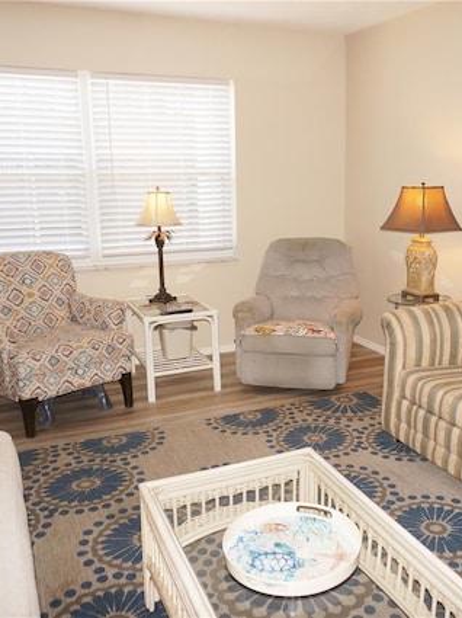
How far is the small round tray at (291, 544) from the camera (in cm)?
173.9
